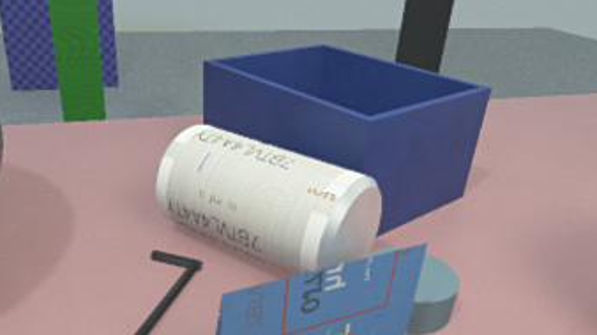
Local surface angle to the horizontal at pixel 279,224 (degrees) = 72°
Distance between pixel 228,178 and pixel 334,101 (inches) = 8.7 inches
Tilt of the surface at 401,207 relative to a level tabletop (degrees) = 90°
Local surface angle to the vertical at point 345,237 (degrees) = 1°
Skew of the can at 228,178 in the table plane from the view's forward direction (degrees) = 59°
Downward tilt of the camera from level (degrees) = 23°
